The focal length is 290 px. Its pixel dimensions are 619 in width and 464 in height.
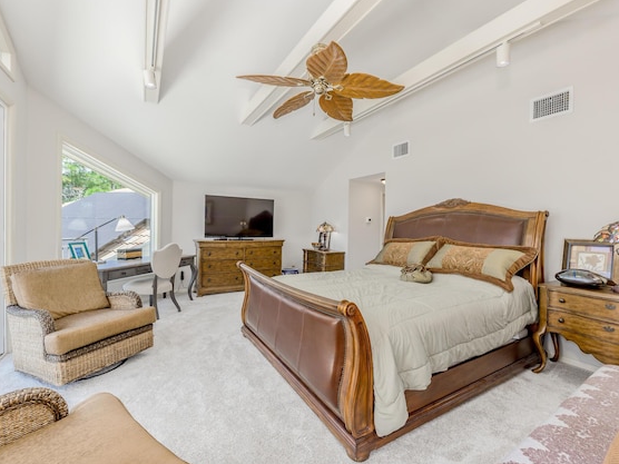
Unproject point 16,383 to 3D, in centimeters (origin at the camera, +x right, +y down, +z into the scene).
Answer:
(-224, 116, 227)

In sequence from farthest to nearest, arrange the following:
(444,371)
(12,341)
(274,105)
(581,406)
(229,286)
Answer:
(229,286)
(274,105)
(12,341)
(444,371)
(581,406)

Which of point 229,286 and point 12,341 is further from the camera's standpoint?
point 229,286

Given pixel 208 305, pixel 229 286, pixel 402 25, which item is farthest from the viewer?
pixel 229 286

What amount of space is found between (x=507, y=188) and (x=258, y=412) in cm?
329

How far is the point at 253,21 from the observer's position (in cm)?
260

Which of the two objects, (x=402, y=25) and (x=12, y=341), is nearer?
(x=12, y=341)

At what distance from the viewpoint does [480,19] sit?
2.59 m

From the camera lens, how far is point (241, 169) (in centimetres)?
530

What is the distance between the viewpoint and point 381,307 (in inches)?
74.6

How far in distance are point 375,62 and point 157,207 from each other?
13.5 feet

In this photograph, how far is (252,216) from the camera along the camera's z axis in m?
5.79

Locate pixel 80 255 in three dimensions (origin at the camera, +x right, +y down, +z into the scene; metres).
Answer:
(-2.92, 0.30, 3.78)

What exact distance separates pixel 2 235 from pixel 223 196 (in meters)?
3.26

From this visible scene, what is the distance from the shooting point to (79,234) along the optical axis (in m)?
4.13

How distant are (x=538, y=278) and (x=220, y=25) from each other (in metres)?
3.76

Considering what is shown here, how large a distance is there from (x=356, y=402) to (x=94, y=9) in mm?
3370

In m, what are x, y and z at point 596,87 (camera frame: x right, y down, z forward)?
(2.56, -1.29, 2.49)

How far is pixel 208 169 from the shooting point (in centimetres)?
514

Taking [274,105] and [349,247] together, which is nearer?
[274,105]

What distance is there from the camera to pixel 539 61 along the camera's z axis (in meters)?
2.83

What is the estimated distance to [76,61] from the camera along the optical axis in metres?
2.82

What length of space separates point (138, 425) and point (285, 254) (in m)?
5.36
